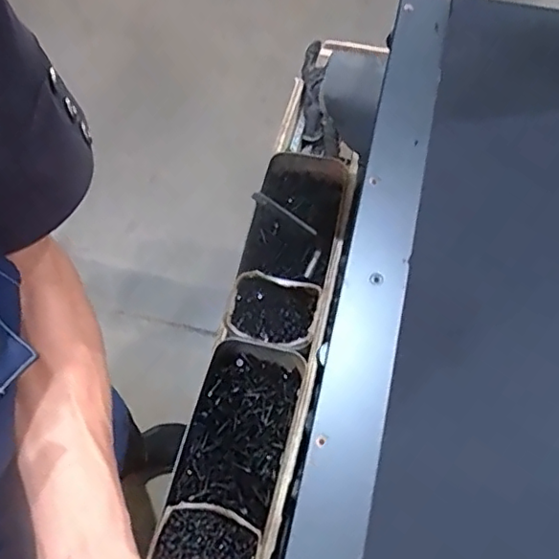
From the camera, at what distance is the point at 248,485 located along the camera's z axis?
2.368 ft

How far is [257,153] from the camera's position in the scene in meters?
1.740

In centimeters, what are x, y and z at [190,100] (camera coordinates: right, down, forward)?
(-27.6, -55.0, 182.0)

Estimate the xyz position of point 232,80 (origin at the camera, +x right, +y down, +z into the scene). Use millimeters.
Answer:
(-145, -609, 1814)

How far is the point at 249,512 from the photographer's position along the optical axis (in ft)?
2.323

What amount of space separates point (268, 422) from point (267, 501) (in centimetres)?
10.2

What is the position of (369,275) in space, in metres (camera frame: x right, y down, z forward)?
(0.080, -0.004, 0.526)

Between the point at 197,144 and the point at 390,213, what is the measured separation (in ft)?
4.279

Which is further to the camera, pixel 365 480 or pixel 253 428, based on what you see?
pixel 253 428

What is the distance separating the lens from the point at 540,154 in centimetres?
63.1

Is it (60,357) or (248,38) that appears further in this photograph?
(248,38)

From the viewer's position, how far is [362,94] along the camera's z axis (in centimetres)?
67.6

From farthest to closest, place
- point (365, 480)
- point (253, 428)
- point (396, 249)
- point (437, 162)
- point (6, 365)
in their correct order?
1. point (253, 428)
2. point (437, 162)
3. point (396, 249)
4. point (365, 480)
5. point (6, 365)

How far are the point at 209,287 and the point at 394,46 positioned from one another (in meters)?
0.954

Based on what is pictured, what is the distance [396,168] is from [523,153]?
16.1 cm

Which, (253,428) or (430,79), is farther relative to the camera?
(253,428)

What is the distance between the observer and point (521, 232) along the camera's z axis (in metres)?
0.662

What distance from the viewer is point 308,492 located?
0.452 metres

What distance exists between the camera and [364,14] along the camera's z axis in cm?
174.8

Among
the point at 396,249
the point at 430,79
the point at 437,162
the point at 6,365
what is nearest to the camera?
the point at 6,365

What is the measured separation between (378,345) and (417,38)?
372mm

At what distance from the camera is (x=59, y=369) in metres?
0.399

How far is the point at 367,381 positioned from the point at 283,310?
0.341 metres
